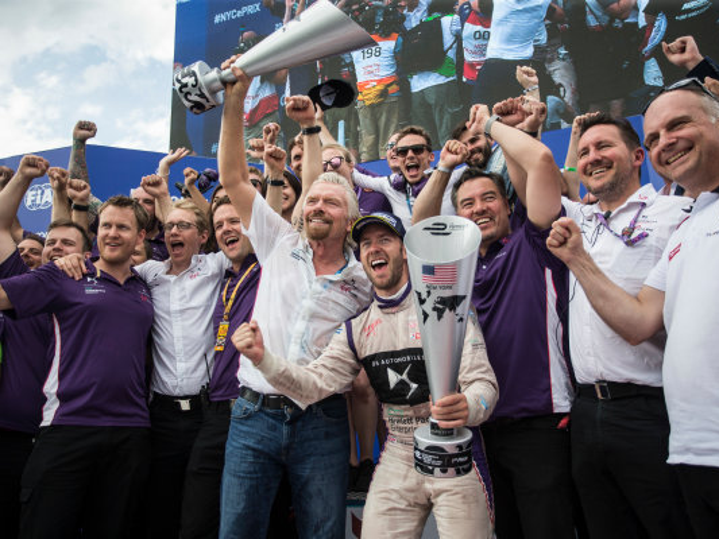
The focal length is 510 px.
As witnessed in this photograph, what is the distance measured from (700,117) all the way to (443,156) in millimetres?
1314

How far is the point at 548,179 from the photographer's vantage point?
2.45 metres

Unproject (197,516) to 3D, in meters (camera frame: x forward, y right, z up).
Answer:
(2.75, -0.86, -1.32)

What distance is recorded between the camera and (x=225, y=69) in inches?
112

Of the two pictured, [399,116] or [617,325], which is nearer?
[617,325]

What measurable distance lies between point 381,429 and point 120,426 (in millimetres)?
1479

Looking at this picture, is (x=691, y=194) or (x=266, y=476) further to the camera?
(x=266, y=476)

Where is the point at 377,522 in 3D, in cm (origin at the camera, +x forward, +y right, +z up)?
(214, 7, -105)

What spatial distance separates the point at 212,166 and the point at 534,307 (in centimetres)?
676

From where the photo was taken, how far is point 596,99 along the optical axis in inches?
455

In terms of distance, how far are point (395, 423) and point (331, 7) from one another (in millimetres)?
2028

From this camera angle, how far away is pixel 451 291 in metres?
1.65

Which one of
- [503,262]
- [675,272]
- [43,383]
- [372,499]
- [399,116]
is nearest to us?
[675,272]

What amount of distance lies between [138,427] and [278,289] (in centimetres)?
116

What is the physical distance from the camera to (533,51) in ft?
40.9

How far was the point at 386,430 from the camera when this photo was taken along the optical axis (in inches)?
104

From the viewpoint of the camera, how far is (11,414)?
10.9 feet

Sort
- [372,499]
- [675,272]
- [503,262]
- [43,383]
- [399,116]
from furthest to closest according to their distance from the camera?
1. [399,116]
2. [43,383]
3. [503,262]
4. [372,499]
5. [675,272]

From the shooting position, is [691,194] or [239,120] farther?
[239,120]

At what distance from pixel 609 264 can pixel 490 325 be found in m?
0.63

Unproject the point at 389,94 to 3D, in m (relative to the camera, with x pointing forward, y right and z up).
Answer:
(13.86, 0.81, 4.73)

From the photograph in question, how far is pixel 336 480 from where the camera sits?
2.51m

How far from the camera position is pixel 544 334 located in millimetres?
2484
